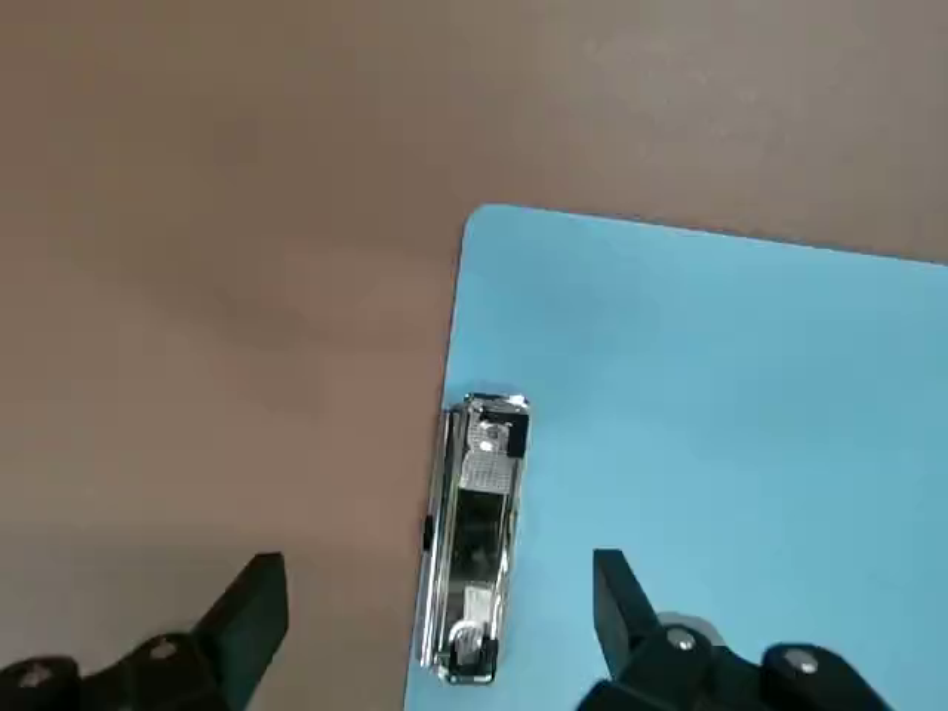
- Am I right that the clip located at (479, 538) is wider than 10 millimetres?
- yes
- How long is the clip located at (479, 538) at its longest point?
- 10.0 centimetres
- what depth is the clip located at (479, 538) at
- 19.1 centimetres
